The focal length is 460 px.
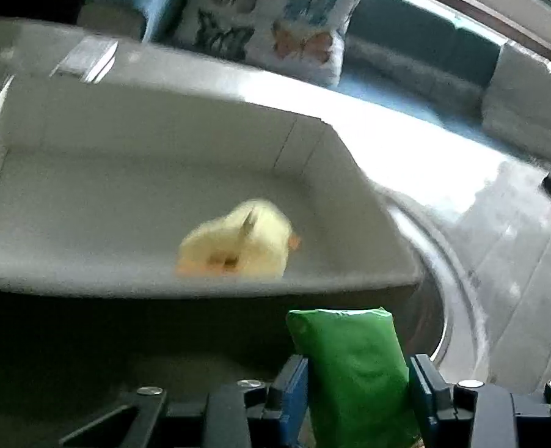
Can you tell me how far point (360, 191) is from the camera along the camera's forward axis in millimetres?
342

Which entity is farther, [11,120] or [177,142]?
[177,142]

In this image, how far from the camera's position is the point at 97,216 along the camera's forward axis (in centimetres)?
31.3

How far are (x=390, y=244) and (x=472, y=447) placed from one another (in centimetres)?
23.6

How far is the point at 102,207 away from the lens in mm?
321

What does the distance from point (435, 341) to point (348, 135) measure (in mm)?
296

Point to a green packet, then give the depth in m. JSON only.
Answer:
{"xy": [357, 376], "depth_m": 0.131}

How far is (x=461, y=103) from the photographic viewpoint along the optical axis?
1897 millimetres

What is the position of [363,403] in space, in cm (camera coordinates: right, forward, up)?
(2.5, 12.8, -5.4)

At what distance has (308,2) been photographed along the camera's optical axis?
4.906 ft

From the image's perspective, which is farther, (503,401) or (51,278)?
(51,278)

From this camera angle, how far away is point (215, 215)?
1.160 ft

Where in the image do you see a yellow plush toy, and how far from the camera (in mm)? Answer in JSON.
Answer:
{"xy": [237, 242], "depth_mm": 266}

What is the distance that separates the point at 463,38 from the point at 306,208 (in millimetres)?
1785

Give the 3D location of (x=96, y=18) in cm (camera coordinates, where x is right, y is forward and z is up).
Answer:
(-52.0, 110.6, 56.9)

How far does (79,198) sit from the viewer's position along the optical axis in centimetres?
31.9

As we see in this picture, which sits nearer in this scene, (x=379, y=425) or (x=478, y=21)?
(x=379, y=425)

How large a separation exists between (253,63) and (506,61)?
1.16m

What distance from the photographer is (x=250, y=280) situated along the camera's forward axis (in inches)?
8.85
